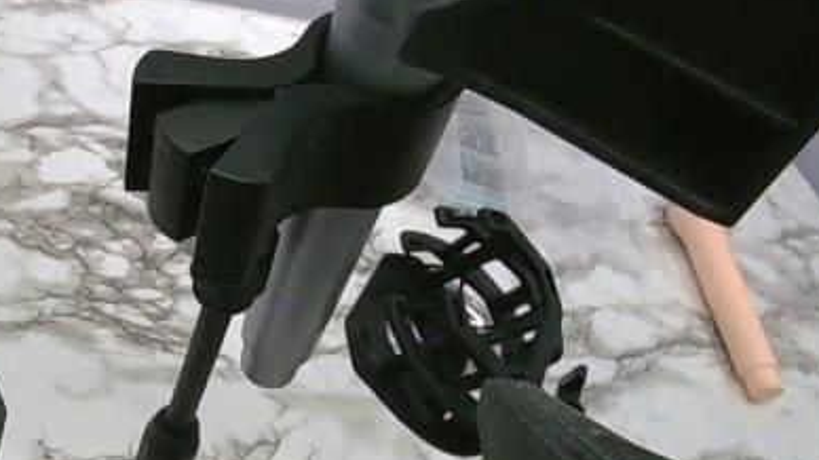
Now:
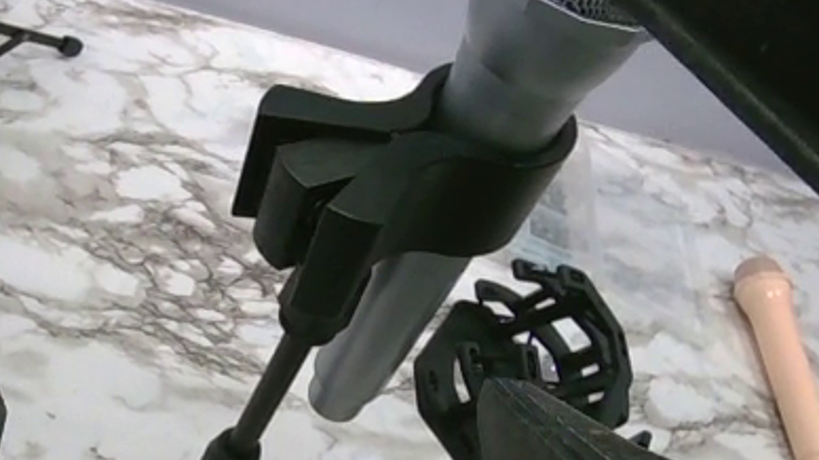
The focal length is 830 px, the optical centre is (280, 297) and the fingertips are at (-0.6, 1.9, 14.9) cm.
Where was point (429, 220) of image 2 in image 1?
[327, 174]
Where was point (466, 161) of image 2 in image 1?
[354, 109]
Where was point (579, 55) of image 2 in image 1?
out of view
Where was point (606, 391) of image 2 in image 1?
[538, 328]
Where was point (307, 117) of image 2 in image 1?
[184, 80]
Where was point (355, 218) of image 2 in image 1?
[240, 180]
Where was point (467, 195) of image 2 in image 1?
[362, 144]
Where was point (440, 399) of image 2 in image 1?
[373, 355]
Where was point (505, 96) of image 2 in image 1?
[386, 38]
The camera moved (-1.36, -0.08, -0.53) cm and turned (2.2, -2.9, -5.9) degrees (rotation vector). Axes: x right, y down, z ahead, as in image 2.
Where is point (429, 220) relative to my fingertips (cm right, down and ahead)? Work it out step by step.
In image 1: (327, 174)
Lens distortion: small
Corrected for the turn = (327, 174) rotated by (-2.2, 2.9, 5.9) degrees = (380, 214)
Disparity in x = 380 − 429 = -49 px
Pixels from centre = 380 − 280 = 100 px
Depth = (focal length × move right − pixels from centre × move ahead) / disparity = (830 × (-1.36) − 100 × (-0.53)) / (-49) = (-1128.8 − (-53)) / (-49) = -1075.8 / (-49) = 22.0 cm
Right of the camera = (x − centre x) × depth / focal length = (429 − 280) × 22.0 / 830 = 3.9 cm
Down from the camera = (y − centre y) × depth / focal length = (220 − 297) × 22.0 / 830 = -2.0 cm
Offset = (right, down, depth) − fingertips = (3.9, -2.0, 22.0) − (-0.6, 1.9, 14.9) = (4.5, -3.9, 7.1) cm
Between the fingers? no
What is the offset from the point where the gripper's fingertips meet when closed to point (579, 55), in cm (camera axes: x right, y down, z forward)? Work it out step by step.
In image 1: out of view, so can't triangulate
Estimated depth ≈ 19.7 cm
Right of the camera = (x − centre x) × depth / focal length = (579 − 280) × 19.7 / 830 = 7.1 cm
Down from the camera = (y − centre y) × depth / focal length = (55 − 297) × 19.7 / 830 = -5.7 cm
Offset = (right, down, depth) − fingertips = (7.1, -5.7, 19.7) − (-0.6, 1.9, 14.9) = (7.7, -7.6, 4.8) cm
Between the fingers? no
